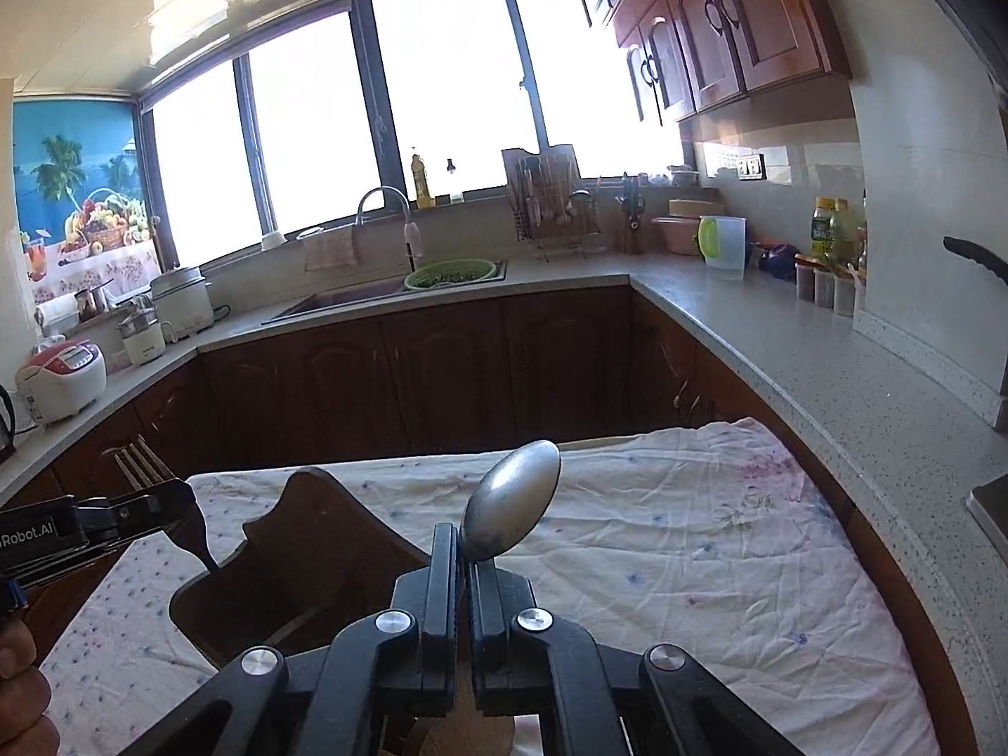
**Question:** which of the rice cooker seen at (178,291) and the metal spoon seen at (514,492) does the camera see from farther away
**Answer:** The rice cooker.

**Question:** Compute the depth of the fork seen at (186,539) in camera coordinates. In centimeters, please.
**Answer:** 17.6 cm.

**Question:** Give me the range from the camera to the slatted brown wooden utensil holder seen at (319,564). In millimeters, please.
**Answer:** 178 mm.

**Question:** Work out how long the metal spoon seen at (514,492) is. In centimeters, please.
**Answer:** 4.0 cm.

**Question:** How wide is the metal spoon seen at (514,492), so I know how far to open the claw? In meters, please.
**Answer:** 0.018 m.

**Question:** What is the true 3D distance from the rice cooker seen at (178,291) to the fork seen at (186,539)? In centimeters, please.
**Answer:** 178.6 cm.

